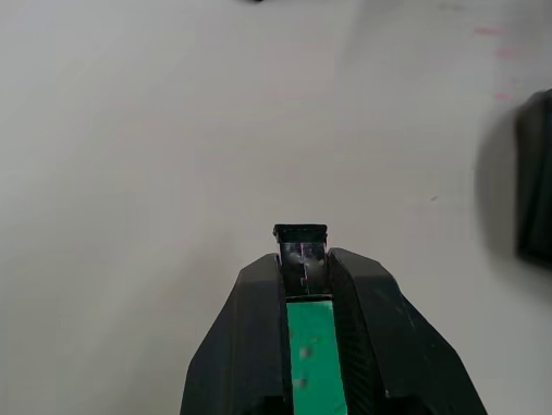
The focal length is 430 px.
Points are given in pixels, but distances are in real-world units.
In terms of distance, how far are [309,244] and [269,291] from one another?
0.029 m

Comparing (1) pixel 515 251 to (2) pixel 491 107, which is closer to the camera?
(1) pixel 515 251

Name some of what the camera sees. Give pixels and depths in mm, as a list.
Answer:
- receiver [301, 254]: 101 mm

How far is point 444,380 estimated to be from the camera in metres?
0.061

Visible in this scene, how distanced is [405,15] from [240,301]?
0.225m

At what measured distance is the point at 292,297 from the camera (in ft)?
0.316

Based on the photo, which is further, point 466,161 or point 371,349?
point 466,161

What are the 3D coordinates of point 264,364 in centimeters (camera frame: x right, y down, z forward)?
(-0.2, 2.2, 6.1)

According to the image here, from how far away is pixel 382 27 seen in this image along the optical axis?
239 mm

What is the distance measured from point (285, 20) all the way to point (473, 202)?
0.148m

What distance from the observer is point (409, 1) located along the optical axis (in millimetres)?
252

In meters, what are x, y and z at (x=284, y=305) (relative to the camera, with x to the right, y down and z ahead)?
(0.002, 0.017, 0.073)

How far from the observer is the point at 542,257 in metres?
0.151

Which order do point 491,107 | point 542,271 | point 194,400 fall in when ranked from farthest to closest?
point 491,107, point 542,271, point 194,400

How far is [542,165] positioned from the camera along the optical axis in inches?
6.37

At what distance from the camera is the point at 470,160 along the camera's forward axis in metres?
0.185

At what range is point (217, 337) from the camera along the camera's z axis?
0.068 m

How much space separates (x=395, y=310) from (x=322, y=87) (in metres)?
0.163
